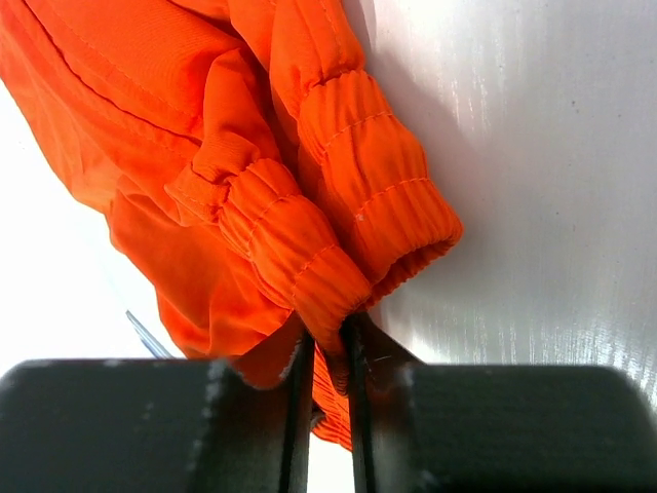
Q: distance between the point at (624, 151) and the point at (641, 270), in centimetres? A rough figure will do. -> About 2 centimetres.
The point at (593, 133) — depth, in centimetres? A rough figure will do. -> 7 centimetres or so.
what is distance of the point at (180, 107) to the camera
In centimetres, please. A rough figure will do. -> Estimated at 15 centimetres.
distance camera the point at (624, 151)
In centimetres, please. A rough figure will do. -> Its depth is about 7 centimetres.
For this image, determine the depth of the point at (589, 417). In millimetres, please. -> The camera is 31 millimetres from the point at (589, 417).
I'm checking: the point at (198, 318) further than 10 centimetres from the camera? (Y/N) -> Y
